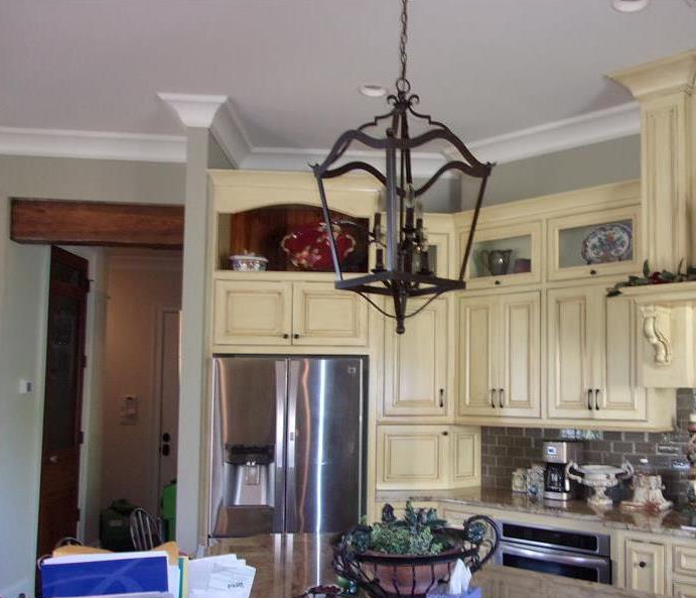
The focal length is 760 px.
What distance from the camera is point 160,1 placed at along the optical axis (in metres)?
2.77

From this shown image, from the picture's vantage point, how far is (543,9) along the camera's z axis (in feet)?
9.18

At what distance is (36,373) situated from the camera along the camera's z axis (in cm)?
495

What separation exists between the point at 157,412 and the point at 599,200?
4.98m

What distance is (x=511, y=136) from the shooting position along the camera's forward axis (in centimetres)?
426

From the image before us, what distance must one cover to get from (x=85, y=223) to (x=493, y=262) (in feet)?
7.90

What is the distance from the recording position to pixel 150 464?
7.28 metres

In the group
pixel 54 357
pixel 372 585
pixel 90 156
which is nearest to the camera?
pixel 372 585

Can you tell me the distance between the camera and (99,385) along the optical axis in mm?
6216

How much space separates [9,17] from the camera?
9.58 feet

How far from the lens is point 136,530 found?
2.78 meters

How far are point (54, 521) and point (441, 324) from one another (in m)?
3.14

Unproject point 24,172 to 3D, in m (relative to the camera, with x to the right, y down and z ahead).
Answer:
(-1.89, -0.74, 4.43)

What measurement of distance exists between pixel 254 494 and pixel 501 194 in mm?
2197

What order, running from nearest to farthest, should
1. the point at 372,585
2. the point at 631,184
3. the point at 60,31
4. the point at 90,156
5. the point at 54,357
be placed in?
the point at 372,585 < the point at 60,31 < the point at 631,184 < the point at 90,156 < the point at 54,357

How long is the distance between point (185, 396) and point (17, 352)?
1480mm

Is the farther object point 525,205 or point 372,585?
point 525,205

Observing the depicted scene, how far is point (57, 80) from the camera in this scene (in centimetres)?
355

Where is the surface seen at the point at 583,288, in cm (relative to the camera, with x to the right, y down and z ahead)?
(119, -5, 381)

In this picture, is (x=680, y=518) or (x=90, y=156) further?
(x=90, y=156)

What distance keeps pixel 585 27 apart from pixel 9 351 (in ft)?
12.0

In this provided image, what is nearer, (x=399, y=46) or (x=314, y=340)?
(x=399, y=46)

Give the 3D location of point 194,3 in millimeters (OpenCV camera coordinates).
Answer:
(-564, -1088, 2789)
